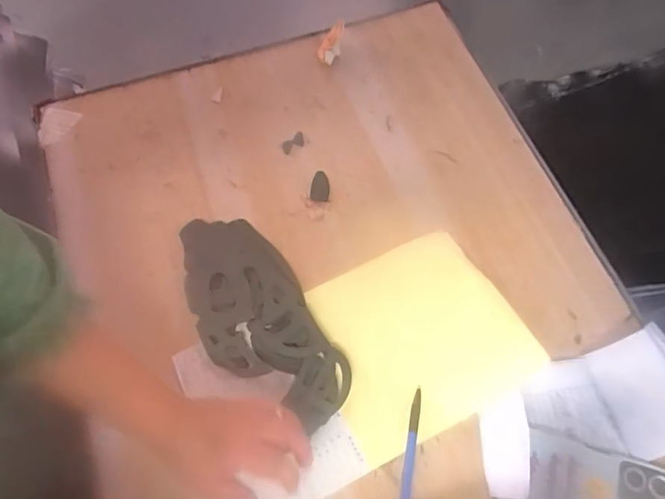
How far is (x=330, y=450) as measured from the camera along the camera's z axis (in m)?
0.508

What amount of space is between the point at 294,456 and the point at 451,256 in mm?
283

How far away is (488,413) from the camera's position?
19.98 inches

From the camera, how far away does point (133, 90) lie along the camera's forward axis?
28.16 inches

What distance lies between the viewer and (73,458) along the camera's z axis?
24.45 inches

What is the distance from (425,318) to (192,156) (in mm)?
369

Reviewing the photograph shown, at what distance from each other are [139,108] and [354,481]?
0.556 metres

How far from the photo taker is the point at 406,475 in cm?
50.0

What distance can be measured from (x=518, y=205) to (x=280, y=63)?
1.268 ft

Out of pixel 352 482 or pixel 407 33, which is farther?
pixel 407 33

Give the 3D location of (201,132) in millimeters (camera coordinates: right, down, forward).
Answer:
(-179, -160, 692)

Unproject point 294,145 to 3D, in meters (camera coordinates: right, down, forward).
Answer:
(-0.051, -0.138, 0.679)

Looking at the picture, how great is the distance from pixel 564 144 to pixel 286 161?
2.635 feet

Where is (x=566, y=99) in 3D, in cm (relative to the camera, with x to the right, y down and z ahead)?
(59.7, -38.3, 132.7)

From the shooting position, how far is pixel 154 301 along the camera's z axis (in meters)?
0.580

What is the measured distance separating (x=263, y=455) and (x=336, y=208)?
1.031 feet

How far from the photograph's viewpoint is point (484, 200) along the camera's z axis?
636 mm

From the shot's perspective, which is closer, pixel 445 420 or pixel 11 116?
pixel 445 420

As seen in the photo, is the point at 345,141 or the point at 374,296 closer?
the point at 374,296

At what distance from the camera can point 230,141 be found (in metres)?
0.687

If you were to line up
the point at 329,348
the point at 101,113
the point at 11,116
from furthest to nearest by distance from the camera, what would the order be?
1. the point at 11,116
2. the point at 101,113
3. the point at 329,348

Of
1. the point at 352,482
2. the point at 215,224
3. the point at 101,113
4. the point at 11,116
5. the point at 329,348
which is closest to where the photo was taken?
the point at 352,482

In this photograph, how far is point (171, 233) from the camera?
0.614 m
